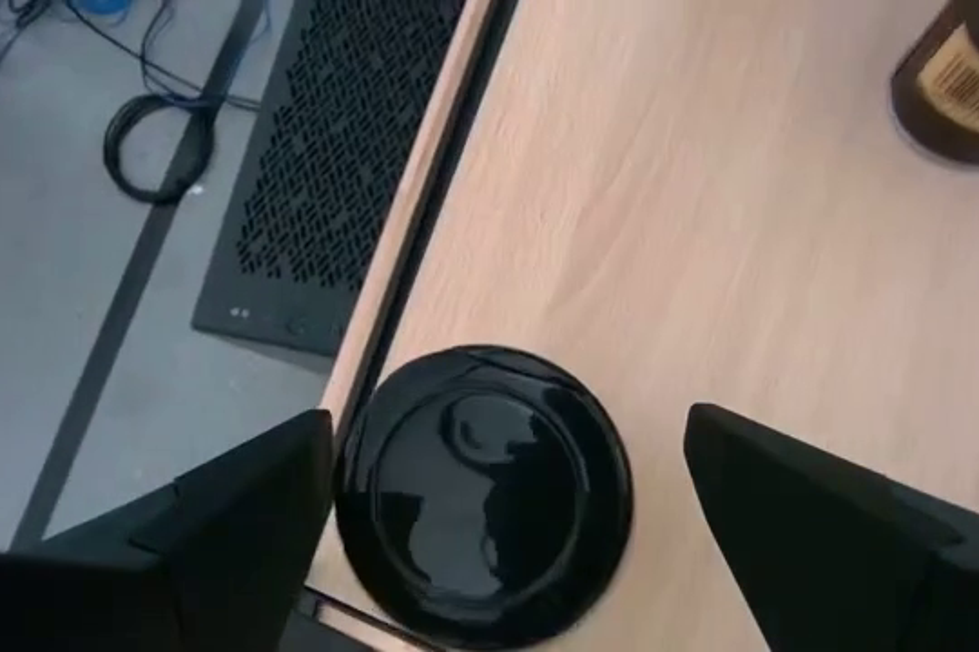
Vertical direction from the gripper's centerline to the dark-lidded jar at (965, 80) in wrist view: up
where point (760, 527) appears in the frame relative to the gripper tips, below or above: below
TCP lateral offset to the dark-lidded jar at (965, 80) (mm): right 122
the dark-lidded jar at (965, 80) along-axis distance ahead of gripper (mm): 71
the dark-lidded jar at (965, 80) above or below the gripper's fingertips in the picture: above
